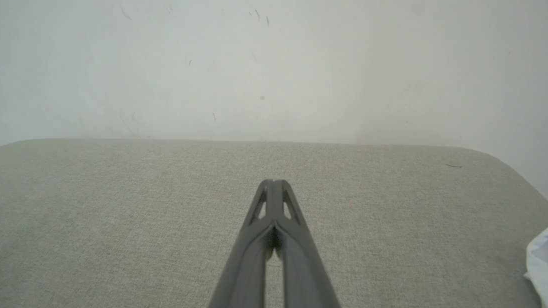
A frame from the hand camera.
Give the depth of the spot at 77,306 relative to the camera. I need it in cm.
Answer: 20.9 cm
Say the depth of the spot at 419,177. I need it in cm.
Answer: 33.8 cm
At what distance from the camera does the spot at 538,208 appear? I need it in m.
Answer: 0.282 m
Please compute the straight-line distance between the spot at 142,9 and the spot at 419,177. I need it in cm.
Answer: 59.2 cm
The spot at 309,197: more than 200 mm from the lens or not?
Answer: yes
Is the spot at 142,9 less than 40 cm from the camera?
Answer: no
